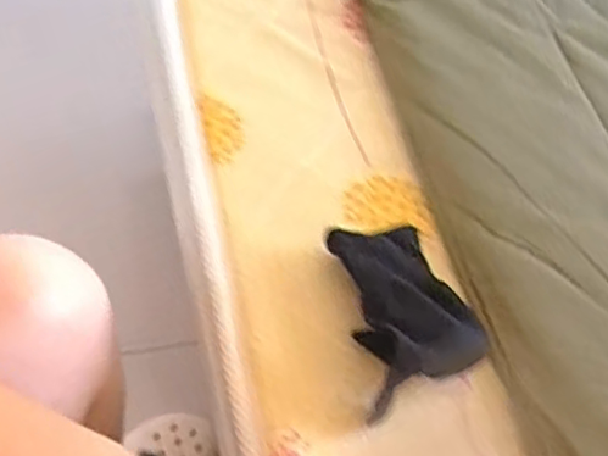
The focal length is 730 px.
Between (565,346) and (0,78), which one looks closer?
(565,346)

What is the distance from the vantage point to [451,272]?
51.9 cm

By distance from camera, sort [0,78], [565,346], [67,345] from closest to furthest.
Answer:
1. [67,345]
2. [565,346]
3. [0,78]

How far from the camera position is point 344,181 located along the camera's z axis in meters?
0.550

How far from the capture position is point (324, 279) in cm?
50.1

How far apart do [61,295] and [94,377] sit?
6.0cm

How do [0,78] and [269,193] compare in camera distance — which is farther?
[0,78]

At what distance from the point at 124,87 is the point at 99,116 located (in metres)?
0.062

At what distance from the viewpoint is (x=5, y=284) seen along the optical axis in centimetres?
42.3

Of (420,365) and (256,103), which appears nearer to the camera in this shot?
(420,365)

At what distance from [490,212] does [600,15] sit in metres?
0.248

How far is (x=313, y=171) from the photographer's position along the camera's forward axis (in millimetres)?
552

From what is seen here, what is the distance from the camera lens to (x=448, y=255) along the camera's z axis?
52.7cm

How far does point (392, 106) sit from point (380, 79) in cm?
3.1

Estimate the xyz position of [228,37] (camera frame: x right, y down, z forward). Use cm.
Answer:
(-6.3, -16.0, 61.0)

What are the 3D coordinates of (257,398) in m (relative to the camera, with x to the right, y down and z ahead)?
(-0.029, 0.107, 0.460)

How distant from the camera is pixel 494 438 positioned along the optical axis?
0.465 meters

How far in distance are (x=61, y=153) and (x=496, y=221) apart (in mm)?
799

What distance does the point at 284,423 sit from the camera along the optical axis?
1.478ft

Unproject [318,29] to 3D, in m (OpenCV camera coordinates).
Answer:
(0.013, -0.171, 0.636)

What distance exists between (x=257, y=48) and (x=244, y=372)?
0.281m

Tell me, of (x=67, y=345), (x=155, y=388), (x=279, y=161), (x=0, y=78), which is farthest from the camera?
(x=0, y=78)

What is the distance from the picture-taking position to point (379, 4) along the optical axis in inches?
25.09
